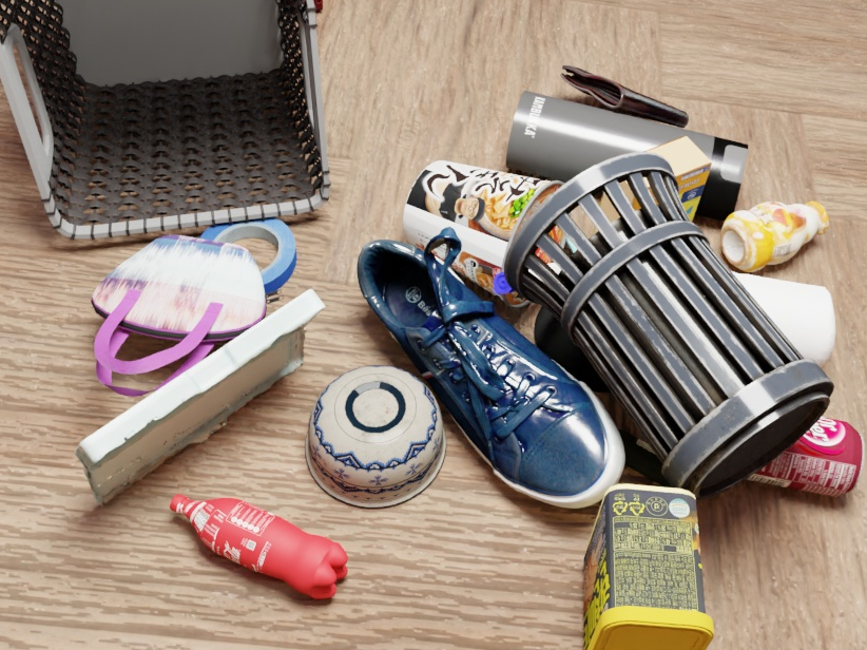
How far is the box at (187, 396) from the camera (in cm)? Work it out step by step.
Opposite edges: (83, 467), (324, 305)
Real size parallel to the image plane ≈ 22.2 cm
Size in the image = √((324 − 83)² + (467 − 305)²) = 290 px
Focal length ≈ 970 px
Distance = focal length × real size ÷ size in the image = 970 × 22.2 ÷ 290 = 74.3 cm
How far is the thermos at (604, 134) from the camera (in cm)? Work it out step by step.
Opposite edges: (511, 129), (741, 184)
Real size parallel to the image plane ≈ 24.5 cm
Size in the image = √((741 − 511)² + (184 − 129)²) = 236 px
Distance = focal length × real size ÷ size in the image = 970 × 24.5 ÷ 236 = 100.7 cm
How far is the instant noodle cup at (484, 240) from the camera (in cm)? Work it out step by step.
Opposite edges: (430, 163), (526, 304)
Real size parallel to the image plane ≈ 15.9 cm
Size in the image = √((526 − 430)² + (304 − 163)²) = 171 px
Distance = focal length × real size ÷ size in the image = 970 × 15.9 ÷ 171 = 90.2 cm
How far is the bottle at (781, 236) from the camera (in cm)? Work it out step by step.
Opposite edges: (721, 251), (828, 216)
Real size parallel to the image plane ≈ 11.3 cm
Size in the image = √((828 − 721)² + (251 − 216)²) = 113 px
Distance = focal length × real size ÷ size in the image = 970 × 11.3 ÷ 113 = 97.0 cm
